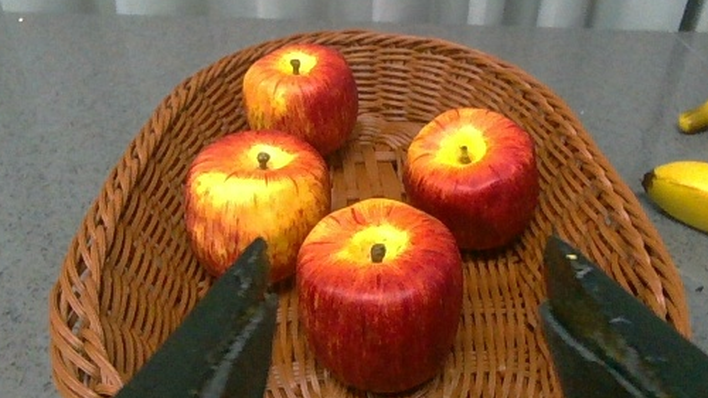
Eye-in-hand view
**What distance is the basket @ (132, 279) from the robot's fingertips?**
16.9 cm

**How far off is the apple @ (380, 269) from whoever took this picture?**
20.3 cm

